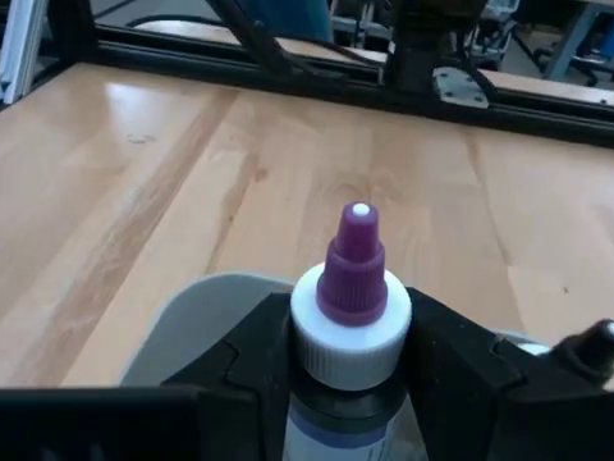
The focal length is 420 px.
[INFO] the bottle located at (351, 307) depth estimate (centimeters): 8
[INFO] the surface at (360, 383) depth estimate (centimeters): 9
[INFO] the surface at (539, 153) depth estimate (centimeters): 41
